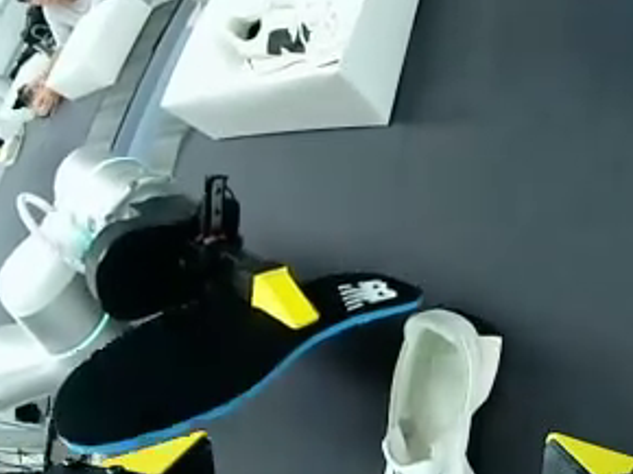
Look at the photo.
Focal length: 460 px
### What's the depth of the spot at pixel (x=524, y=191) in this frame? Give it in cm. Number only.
49.1

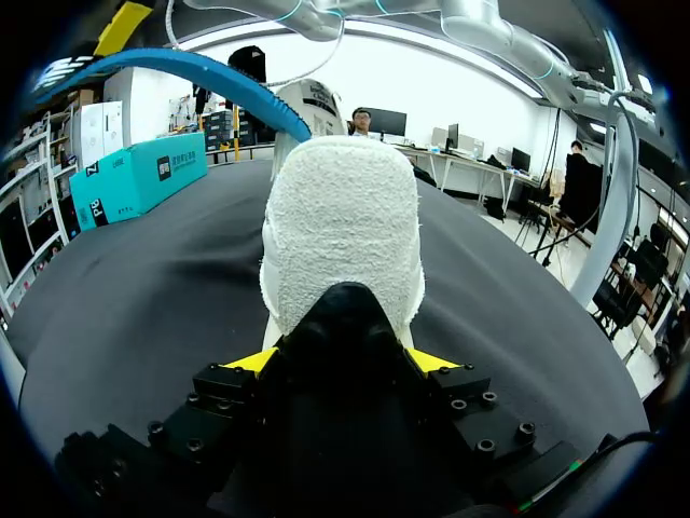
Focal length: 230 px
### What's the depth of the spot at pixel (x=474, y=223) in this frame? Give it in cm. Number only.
33.9

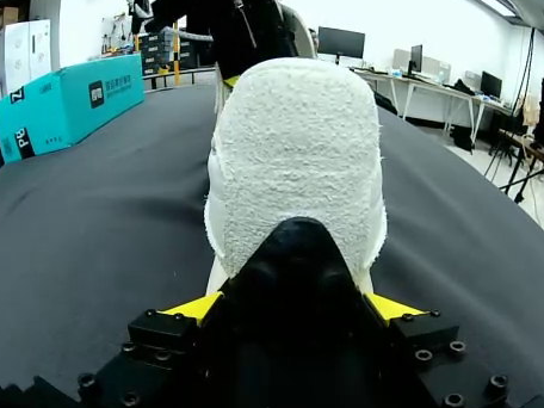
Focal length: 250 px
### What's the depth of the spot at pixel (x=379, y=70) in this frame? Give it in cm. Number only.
255.2

